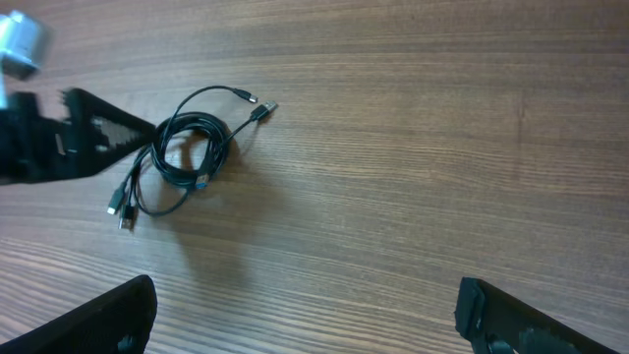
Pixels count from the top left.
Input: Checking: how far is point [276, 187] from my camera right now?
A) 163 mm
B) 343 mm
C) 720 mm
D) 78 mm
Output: B
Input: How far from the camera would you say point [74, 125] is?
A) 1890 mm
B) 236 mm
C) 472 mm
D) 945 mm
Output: B
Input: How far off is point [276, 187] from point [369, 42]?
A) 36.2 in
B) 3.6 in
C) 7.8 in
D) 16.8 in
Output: C
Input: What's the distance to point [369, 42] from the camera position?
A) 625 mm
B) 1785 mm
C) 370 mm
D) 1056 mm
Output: C
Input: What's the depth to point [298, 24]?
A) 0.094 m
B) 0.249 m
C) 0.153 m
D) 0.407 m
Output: D
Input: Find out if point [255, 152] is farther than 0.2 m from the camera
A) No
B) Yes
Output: B
